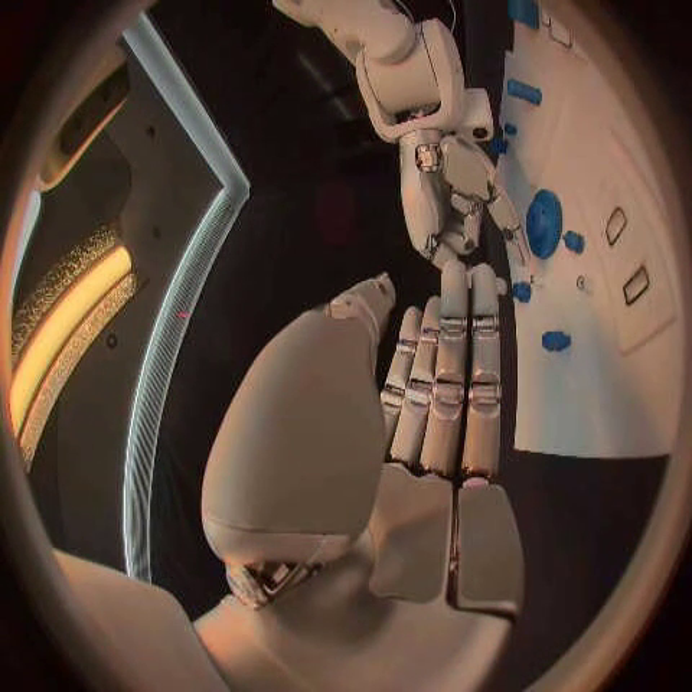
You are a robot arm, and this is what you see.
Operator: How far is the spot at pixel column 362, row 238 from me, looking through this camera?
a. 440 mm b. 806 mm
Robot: b.
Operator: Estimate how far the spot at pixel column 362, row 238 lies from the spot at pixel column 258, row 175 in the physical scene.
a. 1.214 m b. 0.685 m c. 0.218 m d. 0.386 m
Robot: a.
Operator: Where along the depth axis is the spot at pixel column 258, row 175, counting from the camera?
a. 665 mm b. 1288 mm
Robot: b.
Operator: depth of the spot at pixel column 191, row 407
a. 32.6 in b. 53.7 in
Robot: a.
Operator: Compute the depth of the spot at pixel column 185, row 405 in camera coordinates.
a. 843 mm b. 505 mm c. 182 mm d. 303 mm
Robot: a.
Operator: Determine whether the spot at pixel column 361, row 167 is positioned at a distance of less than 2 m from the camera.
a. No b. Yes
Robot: b.
